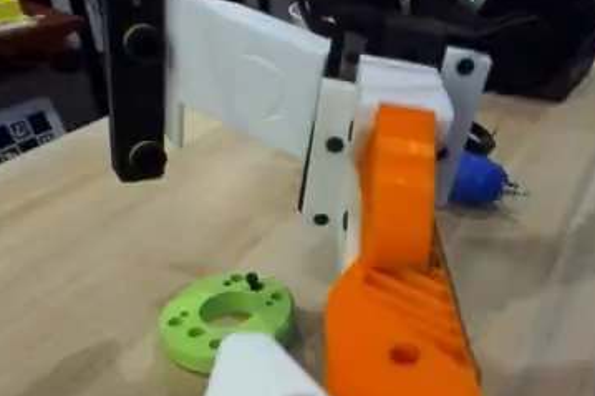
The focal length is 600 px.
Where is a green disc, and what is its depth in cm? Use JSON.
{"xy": [239, 302], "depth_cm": 41.9}
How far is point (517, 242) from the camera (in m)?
0.513
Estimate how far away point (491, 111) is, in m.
0.741
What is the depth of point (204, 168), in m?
0.614
